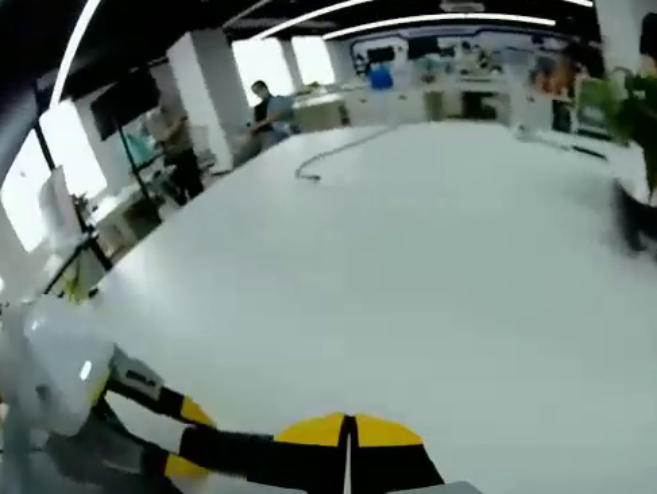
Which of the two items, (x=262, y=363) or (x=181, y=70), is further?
(x=181, y=70)

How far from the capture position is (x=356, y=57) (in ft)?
17.621

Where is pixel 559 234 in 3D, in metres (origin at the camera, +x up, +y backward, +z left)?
(0.028, -0.309, -0.325)

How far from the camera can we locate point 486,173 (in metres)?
0.508

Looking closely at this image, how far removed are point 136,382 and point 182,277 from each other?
1.051 feet

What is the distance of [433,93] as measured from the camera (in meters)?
2.563

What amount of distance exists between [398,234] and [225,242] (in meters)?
0.328

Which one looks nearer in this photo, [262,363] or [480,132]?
[262,363]

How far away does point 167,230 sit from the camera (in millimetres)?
722

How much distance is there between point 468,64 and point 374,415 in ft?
18.778

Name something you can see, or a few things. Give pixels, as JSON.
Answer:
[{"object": "thin cable", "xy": [344, 150]}]

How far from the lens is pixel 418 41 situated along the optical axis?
4096mm

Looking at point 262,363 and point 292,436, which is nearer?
point 292,436

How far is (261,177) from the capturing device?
2.753ft

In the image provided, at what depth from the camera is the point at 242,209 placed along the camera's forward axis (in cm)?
65.2

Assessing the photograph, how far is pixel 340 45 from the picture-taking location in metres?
5.496

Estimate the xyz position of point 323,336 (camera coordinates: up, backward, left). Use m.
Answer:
(-0.092, -0.284, 0.006)

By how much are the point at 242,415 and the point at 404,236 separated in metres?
0.305
